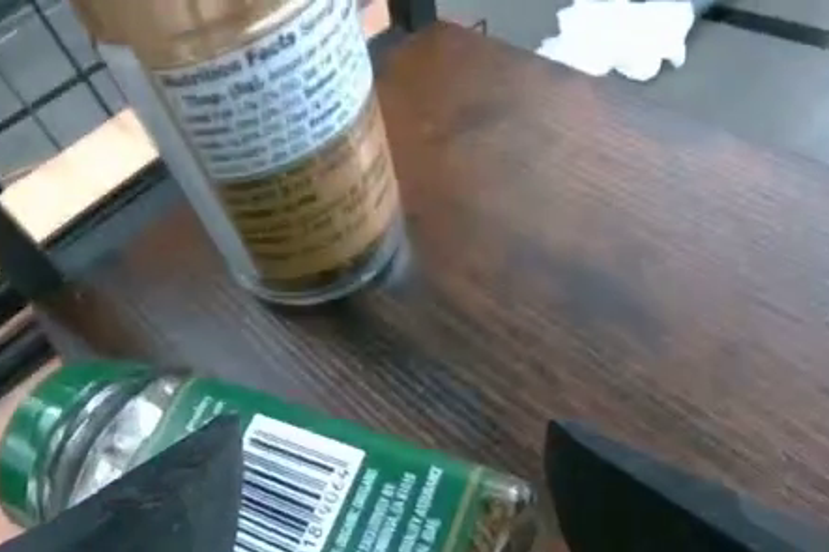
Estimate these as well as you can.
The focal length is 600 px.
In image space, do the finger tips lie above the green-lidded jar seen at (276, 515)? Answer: Yes.
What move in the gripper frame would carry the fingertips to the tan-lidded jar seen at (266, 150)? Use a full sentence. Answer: The TCP reaches the tan-lidded jar seen at (266, 150) after a tool-frame translation of 0.027 m to the left, 0.048 m up and 0.042 m forward.
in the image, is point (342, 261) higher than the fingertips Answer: Yes.
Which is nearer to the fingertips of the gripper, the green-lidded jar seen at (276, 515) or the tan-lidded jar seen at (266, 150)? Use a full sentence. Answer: Comparing distances from the fingertips to the green-lidded jar seen at (276, 515) and to the tan-lidded jar seen at (266, 150), the shorter one belongs to the green-lidded jar.
